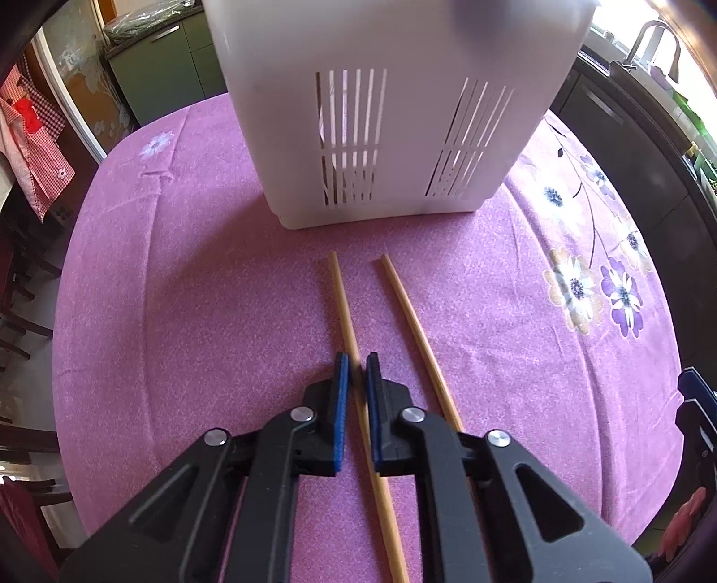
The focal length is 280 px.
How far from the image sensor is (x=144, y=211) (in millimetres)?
161

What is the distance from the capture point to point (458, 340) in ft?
0.440

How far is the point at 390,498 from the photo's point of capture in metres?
0.104

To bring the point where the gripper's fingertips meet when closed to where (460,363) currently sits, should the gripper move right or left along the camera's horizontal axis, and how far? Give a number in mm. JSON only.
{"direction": "right", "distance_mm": 54}

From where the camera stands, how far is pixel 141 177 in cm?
17.6

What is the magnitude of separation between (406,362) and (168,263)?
154mm

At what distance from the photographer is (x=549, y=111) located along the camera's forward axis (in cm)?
24.6

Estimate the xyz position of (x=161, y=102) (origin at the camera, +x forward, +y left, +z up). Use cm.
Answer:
(91.3, 102.9, 101.6)

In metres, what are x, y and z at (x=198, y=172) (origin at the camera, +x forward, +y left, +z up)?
(0.173, 0.121, 0.094)

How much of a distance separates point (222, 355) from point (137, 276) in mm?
89

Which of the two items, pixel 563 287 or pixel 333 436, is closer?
pixel 333 436

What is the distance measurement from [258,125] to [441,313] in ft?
0.399

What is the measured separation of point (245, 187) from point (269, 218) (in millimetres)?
36

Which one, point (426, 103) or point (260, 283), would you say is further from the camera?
point (260, 283)

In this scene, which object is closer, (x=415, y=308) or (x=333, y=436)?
(x=333, y=436)

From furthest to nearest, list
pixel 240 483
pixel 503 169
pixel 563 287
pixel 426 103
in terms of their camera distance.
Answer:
pixel 563 287 → pixel 503 169 → pixel 426 103 → pixel 240 483

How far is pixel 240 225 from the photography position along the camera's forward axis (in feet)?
0.510

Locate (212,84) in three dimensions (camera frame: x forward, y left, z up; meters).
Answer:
(1.011, 0.765, 1.124)

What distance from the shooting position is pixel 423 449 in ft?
0.208

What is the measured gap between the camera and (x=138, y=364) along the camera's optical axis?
122mm

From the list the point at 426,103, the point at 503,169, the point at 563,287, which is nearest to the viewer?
the point at 426,103

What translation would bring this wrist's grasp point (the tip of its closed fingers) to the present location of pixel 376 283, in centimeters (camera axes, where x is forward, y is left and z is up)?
(1.4, -1.1, 4.1)

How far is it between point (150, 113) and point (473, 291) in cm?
170.9

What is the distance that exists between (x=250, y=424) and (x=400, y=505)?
3.29 inches

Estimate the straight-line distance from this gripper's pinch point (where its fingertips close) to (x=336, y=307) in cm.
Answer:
3.1

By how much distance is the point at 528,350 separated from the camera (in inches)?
5.22

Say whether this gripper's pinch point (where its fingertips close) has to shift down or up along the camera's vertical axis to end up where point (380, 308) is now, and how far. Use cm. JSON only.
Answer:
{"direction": "up", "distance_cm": 2.7}
